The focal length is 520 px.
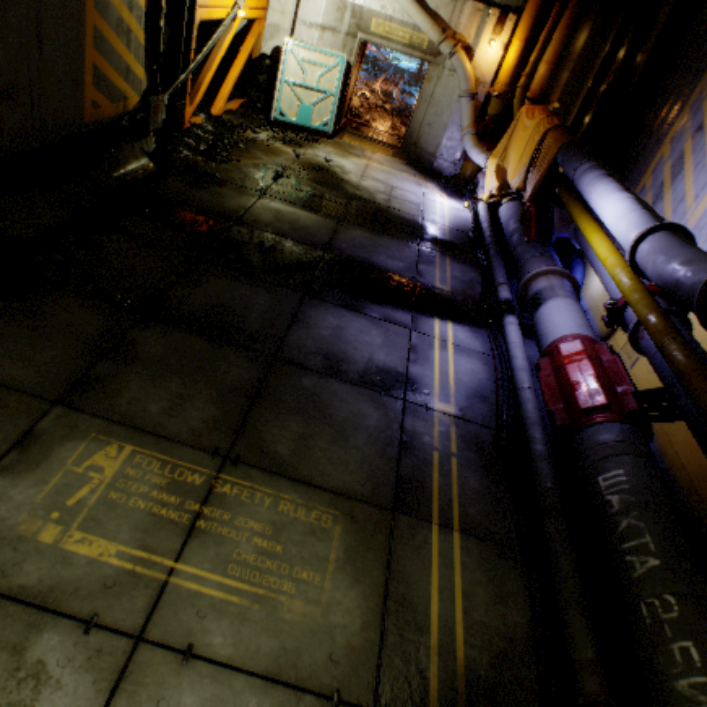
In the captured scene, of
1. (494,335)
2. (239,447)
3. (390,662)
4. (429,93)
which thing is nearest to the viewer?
(390,662)

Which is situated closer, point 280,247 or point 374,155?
point 280,247

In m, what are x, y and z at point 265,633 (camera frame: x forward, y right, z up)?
(3.51, -0.57, -1.79)

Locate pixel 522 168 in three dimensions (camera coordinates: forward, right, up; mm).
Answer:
(10646, 3543, 3906)

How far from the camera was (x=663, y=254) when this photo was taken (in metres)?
4.90

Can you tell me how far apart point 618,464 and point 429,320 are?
127 inches

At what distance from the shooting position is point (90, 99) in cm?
690

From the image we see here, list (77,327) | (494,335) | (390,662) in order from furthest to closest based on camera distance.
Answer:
(494,335) > (77,327) > (390,662)

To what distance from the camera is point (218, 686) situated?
3209 mm

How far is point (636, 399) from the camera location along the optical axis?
5486mm

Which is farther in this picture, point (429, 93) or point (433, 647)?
point (429, 93)

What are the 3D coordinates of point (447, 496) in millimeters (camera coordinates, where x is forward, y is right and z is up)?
(4880, 863, -1293)

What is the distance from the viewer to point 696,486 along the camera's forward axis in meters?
5.37

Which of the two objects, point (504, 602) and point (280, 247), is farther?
point (280, 247)

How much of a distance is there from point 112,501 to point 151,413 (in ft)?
3.01

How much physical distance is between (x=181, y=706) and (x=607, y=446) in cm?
404

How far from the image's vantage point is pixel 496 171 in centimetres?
1166

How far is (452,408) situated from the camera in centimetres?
593

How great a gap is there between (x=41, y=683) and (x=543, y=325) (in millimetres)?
6347

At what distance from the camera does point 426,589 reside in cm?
409

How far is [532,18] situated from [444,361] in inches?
383

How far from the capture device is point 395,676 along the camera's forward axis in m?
3.54

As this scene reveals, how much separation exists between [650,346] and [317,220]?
5674mm
